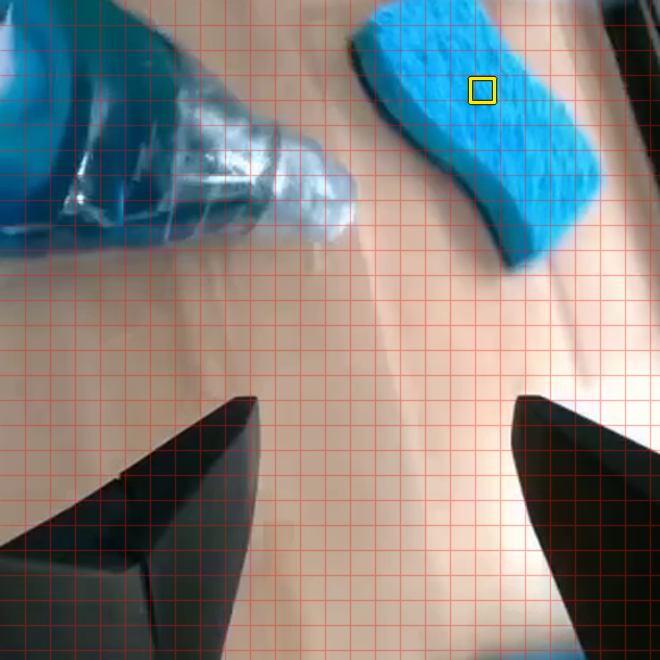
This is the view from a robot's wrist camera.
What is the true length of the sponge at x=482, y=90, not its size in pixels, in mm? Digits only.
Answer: 107
